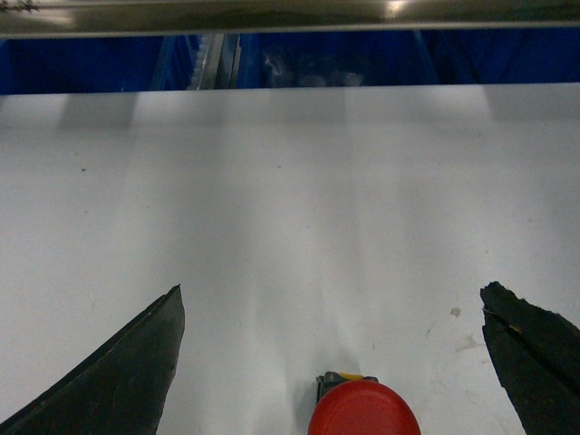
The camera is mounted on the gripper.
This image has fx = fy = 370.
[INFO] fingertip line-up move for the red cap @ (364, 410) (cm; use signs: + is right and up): +1.3, -4.1
